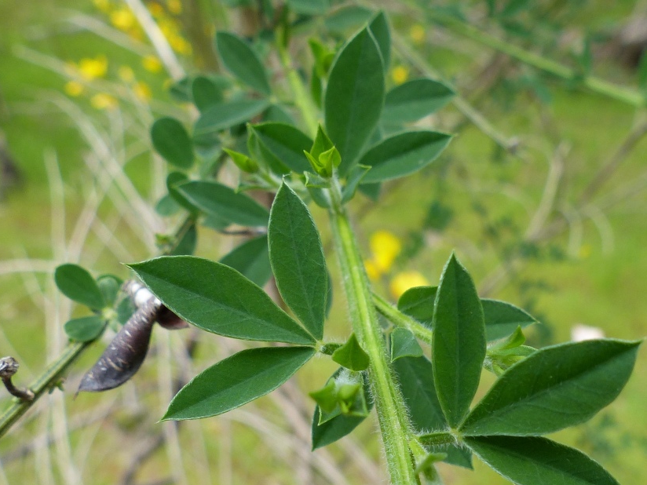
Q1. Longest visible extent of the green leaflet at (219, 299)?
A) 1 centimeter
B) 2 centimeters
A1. B

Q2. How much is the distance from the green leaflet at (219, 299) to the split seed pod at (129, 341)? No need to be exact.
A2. 2 centimeters

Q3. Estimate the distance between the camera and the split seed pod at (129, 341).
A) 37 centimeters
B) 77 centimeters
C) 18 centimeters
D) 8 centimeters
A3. D

